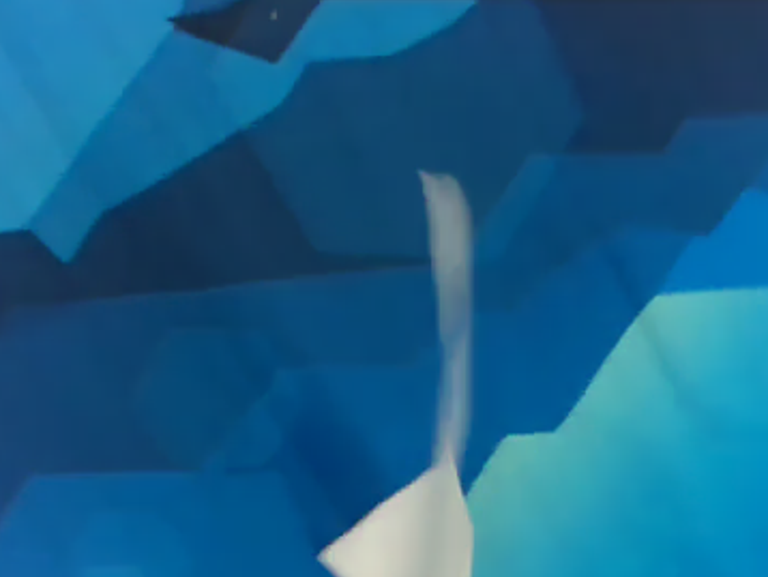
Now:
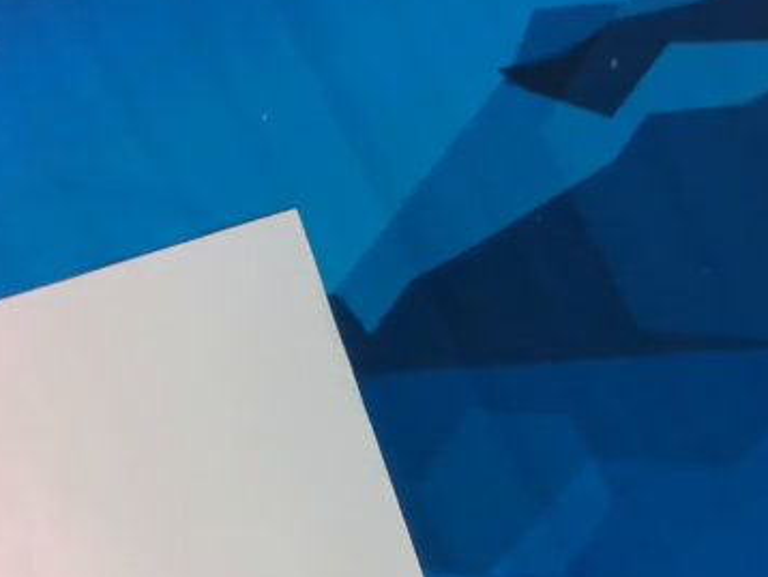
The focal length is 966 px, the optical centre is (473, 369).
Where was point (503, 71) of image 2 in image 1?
[172, 21]
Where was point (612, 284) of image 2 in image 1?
[288, 214]
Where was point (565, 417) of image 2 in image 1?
[254, 331]
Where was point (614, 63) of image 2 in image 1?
[275, 14]
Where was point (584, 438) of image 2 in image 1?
[272, 349]
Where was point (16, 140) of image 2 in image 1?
out of view
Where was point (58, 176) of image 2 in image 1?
out of view
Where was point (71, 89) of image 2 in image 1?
out of view
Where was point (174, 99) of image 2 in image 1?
out of view
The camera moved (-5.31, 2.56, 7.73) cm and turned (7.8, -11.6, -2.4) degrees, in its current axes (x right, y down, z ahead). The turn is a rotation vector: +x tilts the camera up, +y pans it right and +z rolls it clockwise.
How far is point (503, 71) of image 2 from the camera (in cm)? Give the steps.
In image 1: (172, 21)
Lens distortion: small
With the camera's turn undone = (172, 21) rotated by (-7.8, 11.6, 2.4) degrees = (395, 167)
Disparity in x = 395 - 503 = -108 px
Pixels from centre = 395 - 473 = -78 px
Depth = (focal length × move right - pixels from centre × move ahead) / disparity = (966 × (-5.31) - (-78) × 7.73) / (-108) = (-5129.46 - (-602.94)) / (-108) = -4526.52 / (-108) = 41.9 cm
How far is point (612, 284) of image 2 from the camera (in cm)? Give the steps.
In image 1: (288, 214)
Lens distortion: small
With the camera's turn undone = (288, 214) rotated by (-7.8, 11.6, 2.4) degrees = (491, 345)
Disparity in x = 491 - 612 = -121 px
Pixels from centre = 491 - 473 = 18 px
Depth = (focal length × move right - pixels from centre × move ahead) / disparity = (966 × (-5.31) - 18 × 7.73) / (-121) = (-5129.46 - 139.14) / (-121) = -5268.6 / (-121) = 43.5 cm
